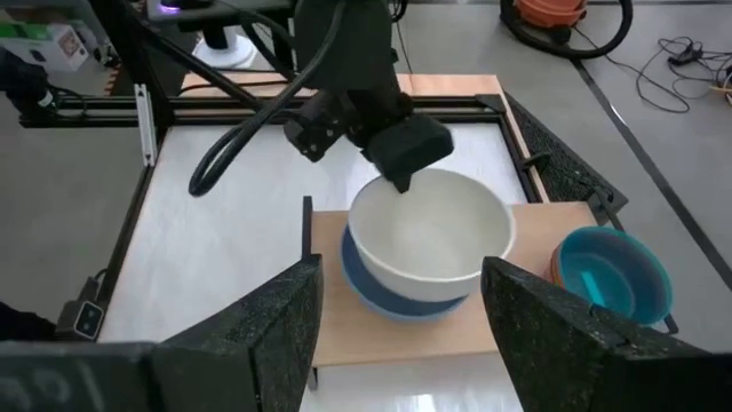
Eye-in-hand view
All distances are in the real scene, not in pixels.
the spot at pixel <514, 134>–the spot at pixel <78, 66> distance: 312.6 cm
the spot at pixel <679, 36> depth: 307.2 cm
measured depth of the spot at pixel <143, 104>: 73.2 cm
